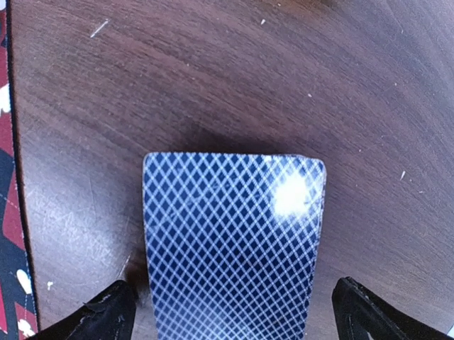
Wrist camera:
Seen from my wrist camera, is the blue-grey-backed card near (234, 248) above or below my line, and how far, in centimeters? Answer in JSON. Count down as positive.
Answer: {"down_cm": -3.5}
